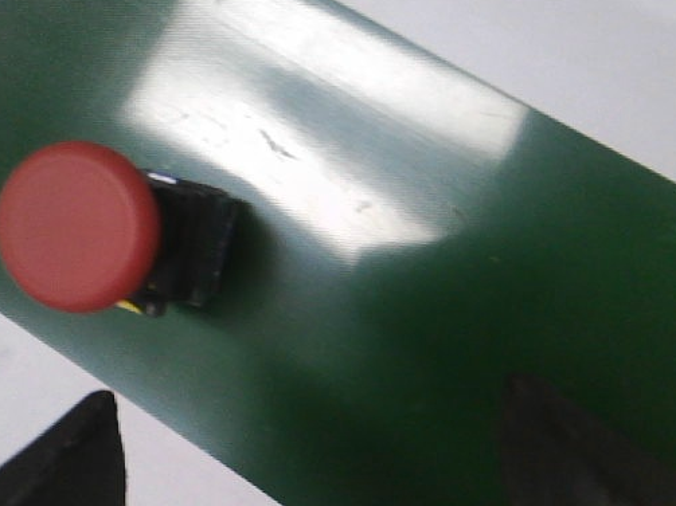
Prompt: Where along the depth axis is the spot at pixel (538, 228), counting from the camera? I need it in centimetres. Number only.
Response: 20.4

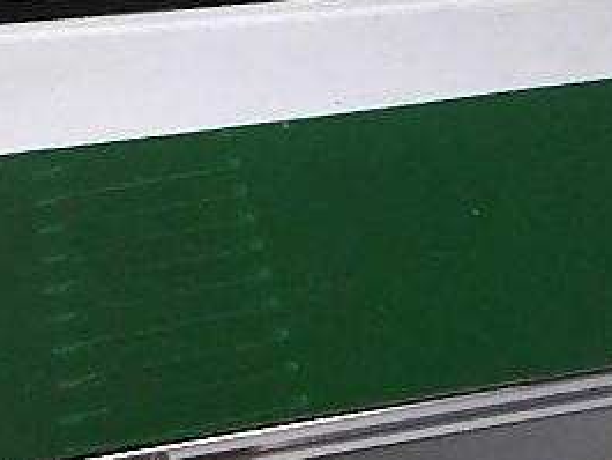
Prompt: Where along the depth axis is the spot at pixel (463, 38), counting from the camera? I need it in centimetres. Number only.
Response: 62.8

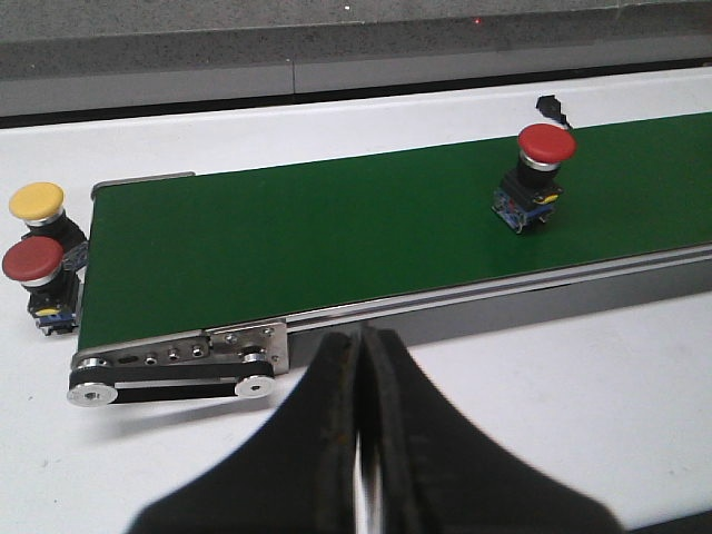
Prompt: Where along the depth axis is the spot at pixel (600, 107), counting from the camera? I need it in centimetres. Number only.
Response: 64.9

